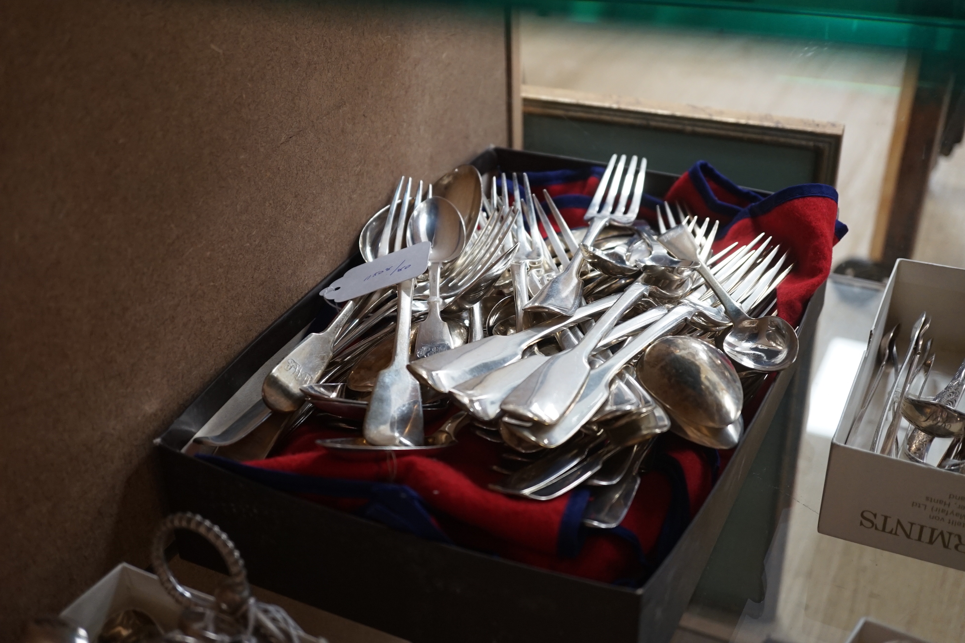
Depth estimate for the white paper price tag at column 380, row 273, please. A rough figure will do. 65 cm
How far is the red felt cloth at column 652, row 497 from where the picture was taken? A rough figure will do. 54 cm
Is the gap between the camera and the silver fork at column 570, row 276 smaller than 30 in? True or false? true
